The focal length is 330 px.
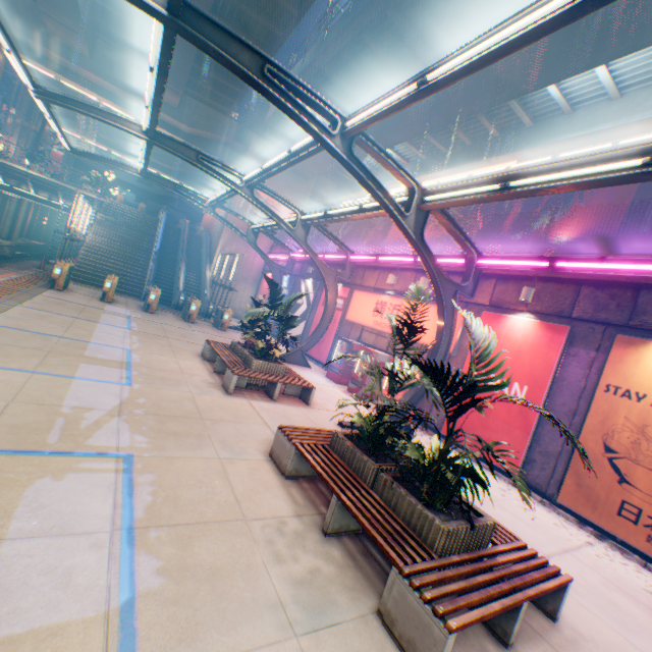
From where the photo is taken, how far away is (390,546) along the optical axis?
145 inches

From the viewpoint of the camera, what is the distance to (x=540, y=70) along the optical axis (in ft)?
39.5

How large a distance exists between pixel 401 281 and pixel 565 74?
30.6ft

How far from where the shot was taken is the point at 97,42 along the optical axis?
2123 centimetres

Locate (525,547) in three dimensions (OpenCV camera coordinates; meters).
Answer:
(2.86, 3.18, 4.68)

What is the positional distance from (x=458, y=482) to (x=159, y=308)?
20.3 meters

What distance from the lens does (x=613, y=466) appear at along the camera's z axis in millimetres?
7328

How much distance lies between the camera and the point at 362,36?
14805mm

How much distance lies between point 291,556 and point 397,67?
20.0m

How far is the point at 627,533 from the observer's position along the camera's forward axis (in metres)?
6.90

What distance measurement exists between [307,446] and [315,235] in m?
31.3

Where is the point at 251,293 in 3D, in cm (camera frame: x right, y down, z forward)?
(-673, -289, 2931)

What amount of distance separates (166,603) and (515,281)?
1117cm

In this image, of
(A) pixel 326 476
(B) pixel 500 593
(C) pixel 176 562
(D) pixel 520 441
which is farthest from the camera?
(D) pixel 520 441

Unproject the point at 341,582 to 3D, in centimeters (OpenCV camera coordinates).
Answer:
(18, 293, 372)

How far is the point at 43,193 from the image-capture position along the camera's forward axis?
26.2m

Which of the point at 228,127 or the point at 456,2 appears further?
the point at 228,127

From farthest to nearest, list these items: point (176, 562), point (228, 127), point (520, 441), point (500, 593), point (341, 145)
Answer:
1. point (228, 127)
2. point (520, 441)
3. point (341, 145)
4. point (500, 593)
5. point (176, 562)

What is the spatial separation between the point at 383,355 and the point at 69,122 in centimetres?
4020

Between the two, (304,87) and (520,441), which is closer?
(304,87)

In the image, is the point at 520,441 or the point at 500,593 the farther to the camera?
the point at 520,441

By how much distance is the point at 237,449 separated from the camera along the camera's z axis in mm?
5945

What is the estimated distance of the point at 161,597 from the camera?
2.90 meters
